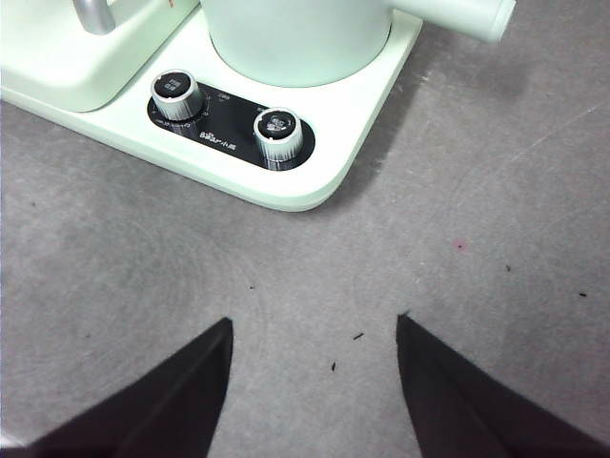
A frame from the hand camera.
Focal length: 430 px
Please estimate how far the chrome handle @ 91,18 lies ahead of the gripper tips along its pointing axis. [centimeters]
approximately 24.0 centimeters

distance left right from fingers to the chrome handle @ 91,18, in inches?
6.3 inches left

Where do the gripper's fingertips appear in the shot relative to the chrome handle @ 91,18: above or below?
below

